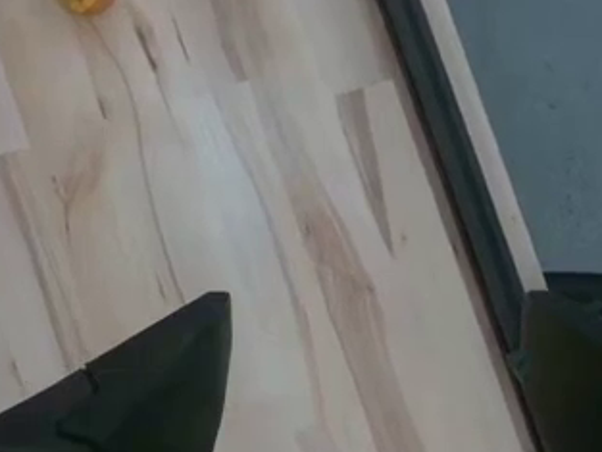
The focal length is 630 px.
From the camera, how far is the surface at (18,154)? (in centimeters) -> 35.6 cm
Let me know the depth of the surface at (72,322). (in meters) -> 0.356 m
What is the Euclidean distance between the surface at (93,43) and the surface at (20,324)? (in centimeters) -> 16.5 cm
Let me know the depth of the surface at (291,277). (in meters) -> 0.376 m
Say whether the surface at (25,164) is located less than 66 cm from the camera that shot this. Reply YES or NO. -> YES
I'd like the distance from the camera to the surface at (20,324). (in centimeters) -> 35.1 cm
